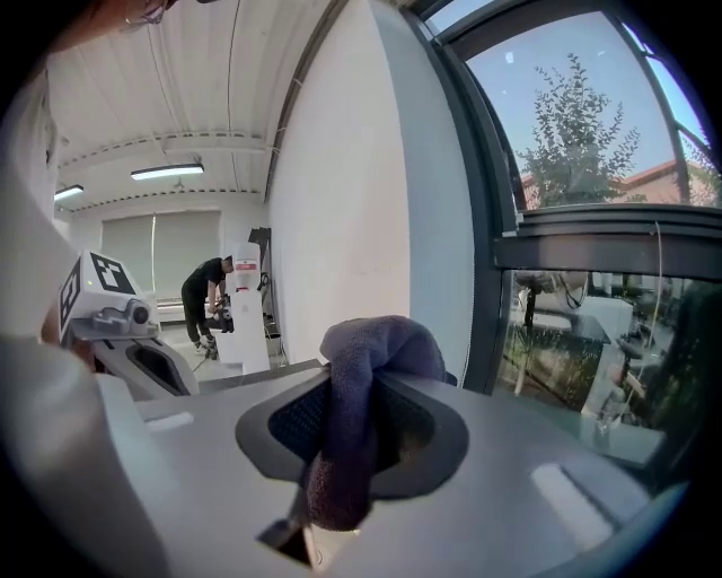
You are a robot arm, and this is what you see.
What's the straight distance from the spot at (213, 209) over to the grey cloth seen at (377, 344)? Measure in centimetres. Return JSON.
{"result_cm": 466.5}
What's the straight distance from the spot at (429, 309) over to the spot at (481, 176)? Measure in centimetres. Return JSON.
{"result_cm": 35.0}
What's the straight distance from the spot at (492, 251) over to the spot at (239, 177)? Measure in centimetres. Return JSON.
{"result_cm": 409.0}
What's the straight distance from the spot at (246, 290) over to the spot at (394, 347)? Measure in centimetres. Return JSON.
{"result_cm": 172.0}
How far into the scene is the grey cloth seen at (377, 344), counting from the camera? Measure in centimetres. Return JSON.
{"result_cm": 9.8}
